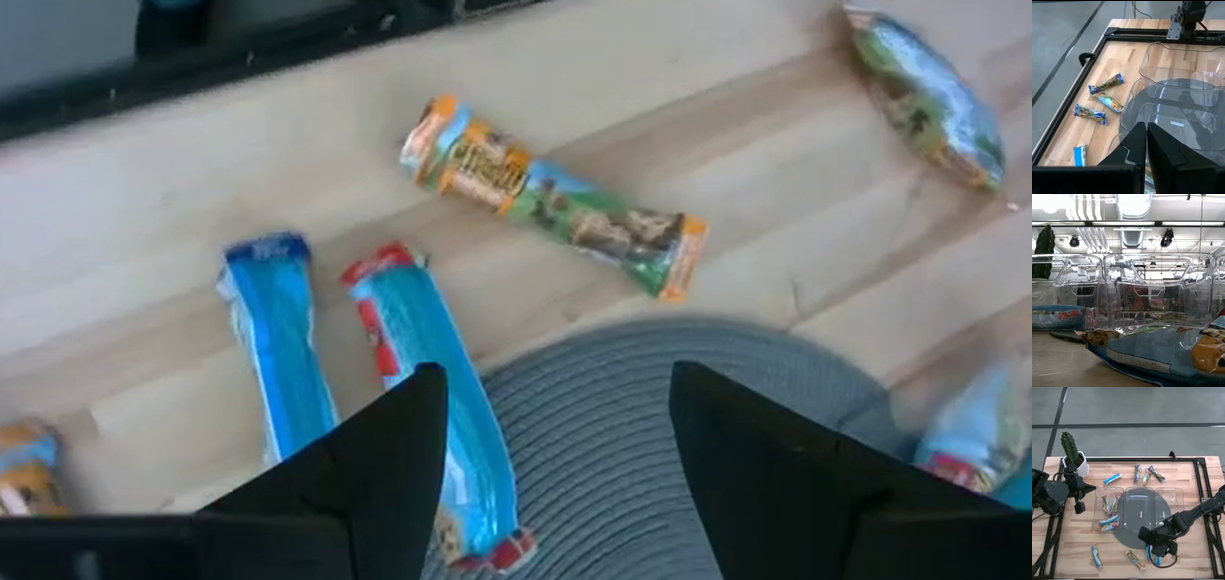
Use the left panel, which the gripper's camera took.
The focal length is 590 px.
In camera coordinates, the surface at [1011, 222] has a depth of three hundred twenty-eight millimetres.
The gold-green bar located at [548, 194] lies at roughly two hundred thirty-three millimetres from the camera.
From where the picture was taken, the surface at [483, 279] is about two hundred forty-seven millimetres away.
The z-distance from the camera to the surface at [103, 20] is two hundred twenty millimetres.
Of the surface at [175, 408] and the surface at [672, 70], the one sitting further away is the surface at [672, 70].
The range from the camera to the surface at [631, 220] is two hundred forty-five millimetres.
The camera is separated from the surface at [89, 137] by two hundred fifteen millimetres.
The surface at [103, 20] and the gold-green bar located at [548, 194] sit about one hundred eighty-one millimetres from each other.
